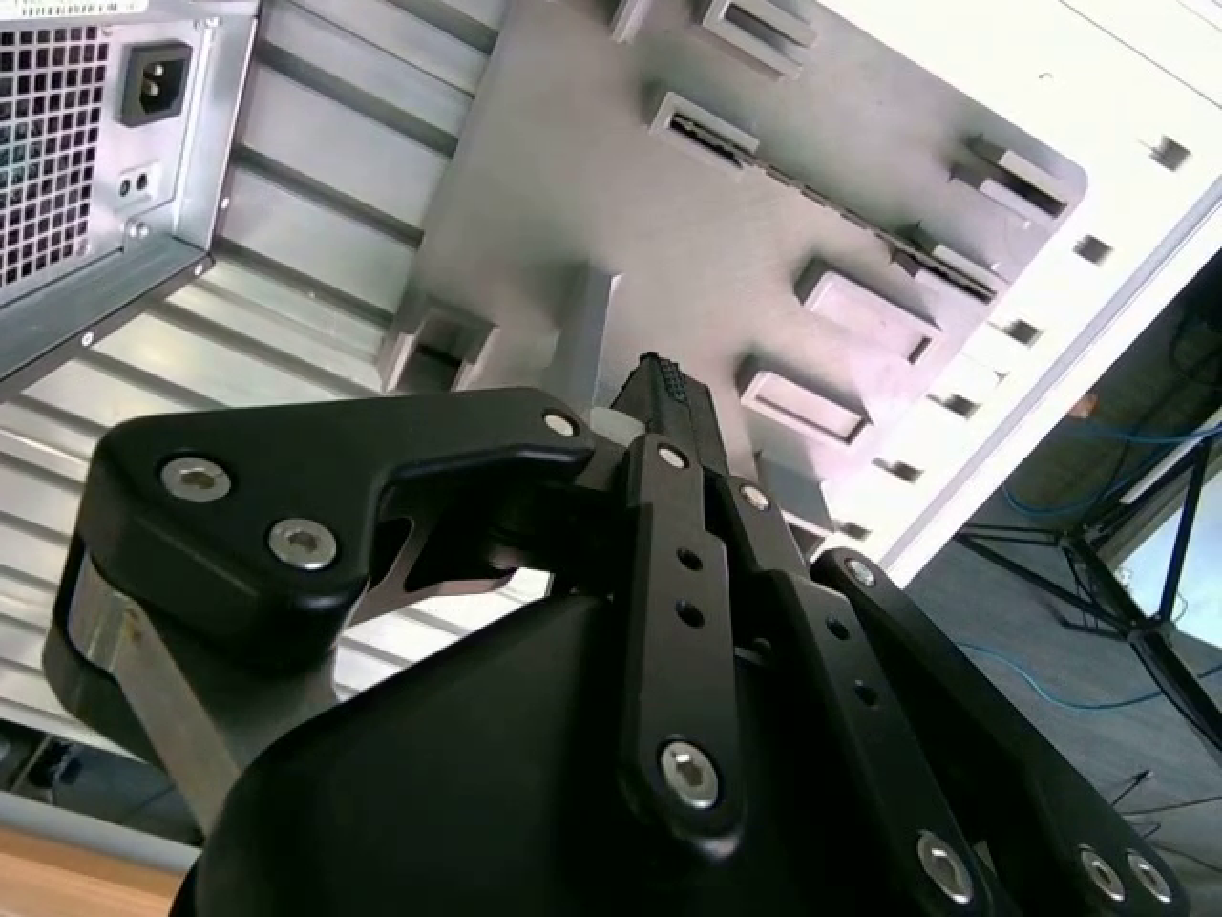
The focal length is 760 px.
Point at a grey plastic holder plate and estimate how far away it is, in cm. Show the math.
Position in the image: (569, 180)
Edge pixels: (469, 126), (977, 326)
Size in the image = sqrt((977 - 469)^2 + (326 - 126)^2) = 546 px
Physical size: about 21.6 cm
Distance from the camera = focal length * physical size / size in the image = 760 * 21.6 / 546 = 30.1 cm
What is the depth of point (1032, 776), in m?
0.09
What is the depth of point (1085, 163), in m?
0.28
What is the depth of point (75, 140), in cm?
22.0
